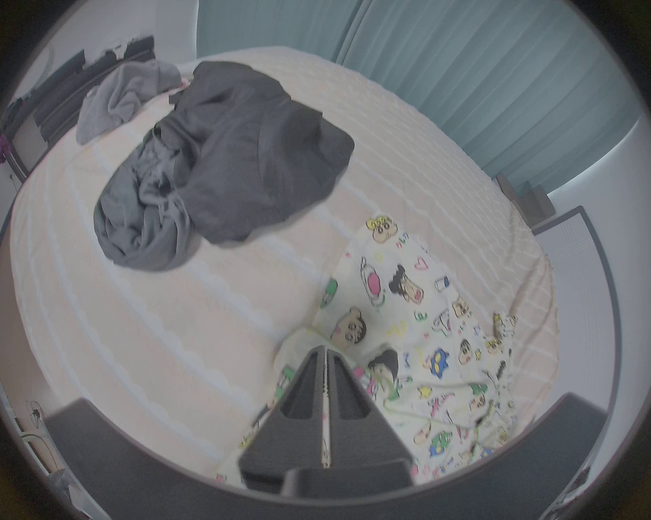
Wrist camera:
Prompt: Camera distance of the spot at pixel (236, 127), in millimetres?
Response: About 147 mm

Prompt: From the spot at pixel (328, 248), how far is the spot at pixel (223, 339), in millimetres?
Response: About 156 mm

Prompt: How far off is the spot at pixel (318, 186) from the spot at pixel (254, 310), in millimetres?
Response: About 166 mm

